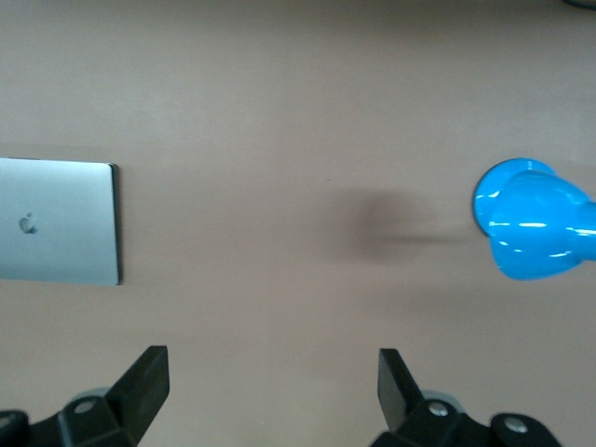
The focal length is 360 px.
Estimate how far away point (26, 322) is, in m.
0.65
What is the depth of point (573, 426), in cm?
65.3
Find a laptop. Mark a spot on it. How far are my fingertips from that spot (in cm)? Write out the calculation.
Where the fingertips would meet: at (276, 356), depth ≈ 16.4 cm
Laptop: at (59, 225), depth ≈ 60.8 cm
Ahead = object depth − fingertip depth = 60.8 − 16.4 = 44.4 cm
Right of the fingertips ≈ -40.0 cm
Down from the fingertips ≈ -5.8 cm
Distance = √(ahead² + right² + down²) = √(44.4² + (-40.0)² + (-5.8)²) = 60.0 cm
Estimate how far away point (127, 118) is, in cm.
58.5
